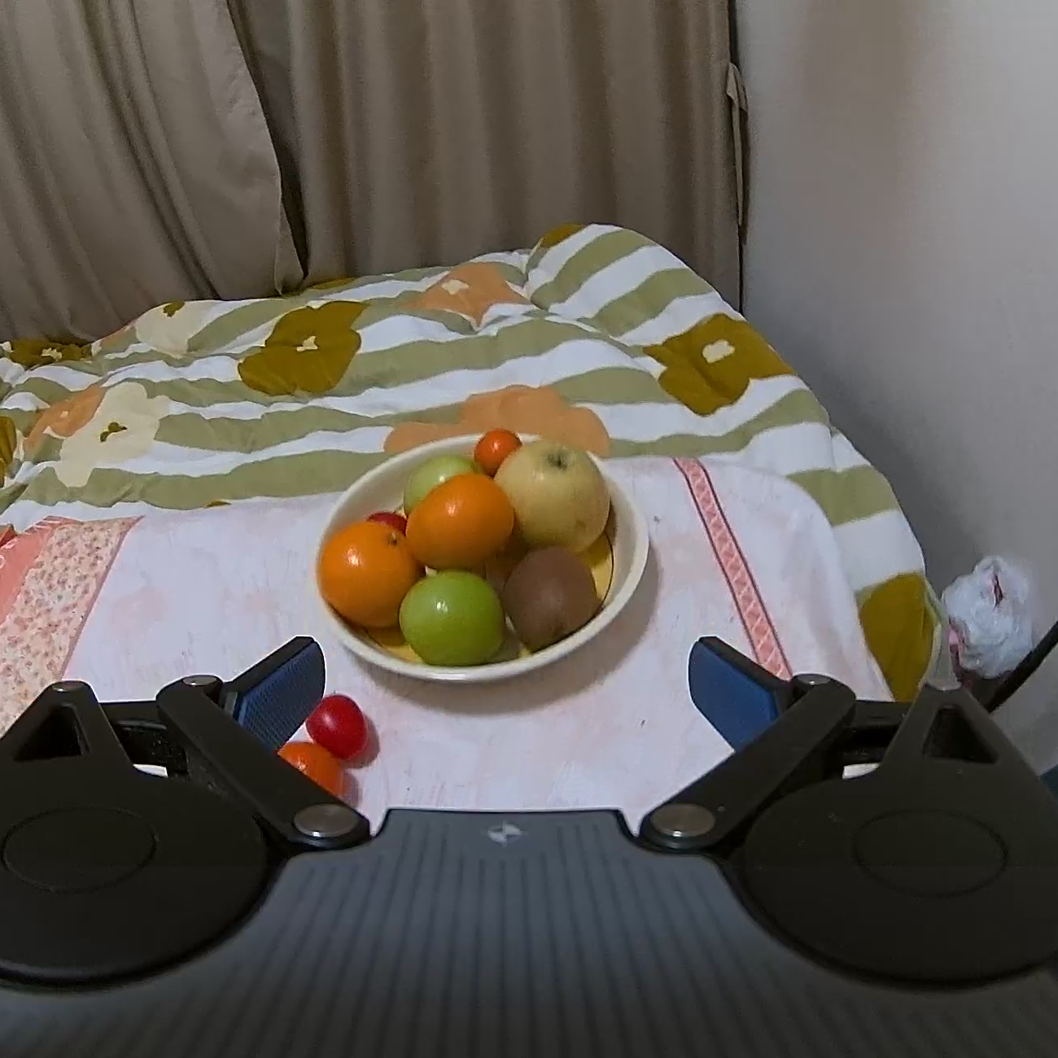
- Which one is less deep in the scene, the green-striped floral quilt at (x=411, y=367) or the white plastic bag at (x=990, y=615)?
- The white plastic bag
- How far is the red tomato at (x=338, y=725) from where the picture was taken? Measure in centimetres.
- 27.4 centimetres
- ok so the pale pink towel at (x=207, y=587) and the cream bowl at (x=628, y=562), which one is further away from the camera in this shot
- The pale pink towel
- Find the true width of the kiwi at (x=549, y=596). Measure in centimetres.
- 4.7 centimetres
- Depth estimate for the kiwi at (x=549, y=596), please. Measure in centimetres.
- 29.7 centimetres
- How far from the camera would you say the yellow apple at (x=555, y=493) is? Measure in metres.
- 0.333 metres
